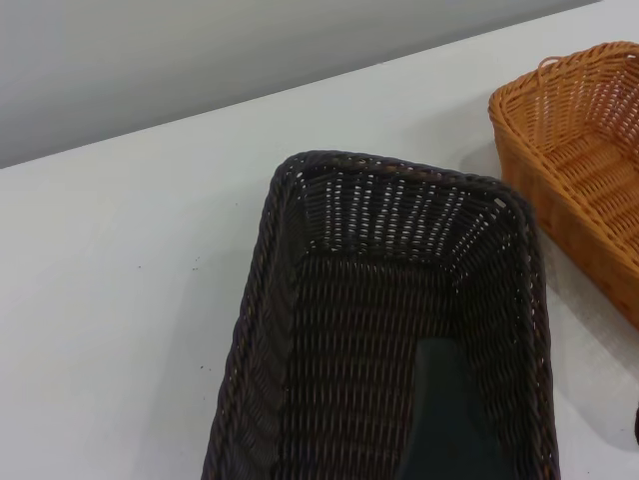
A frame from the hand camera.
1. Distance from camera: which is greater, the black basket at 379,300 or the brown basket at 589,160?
brown basket
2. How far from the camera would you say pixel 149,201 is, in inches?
22.8
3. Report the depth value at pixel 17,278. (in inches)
20.6
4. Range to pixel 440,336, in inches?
19.7
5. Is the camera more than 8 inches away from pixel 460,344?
Yes
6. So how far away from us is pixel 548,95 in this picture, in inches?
23.4
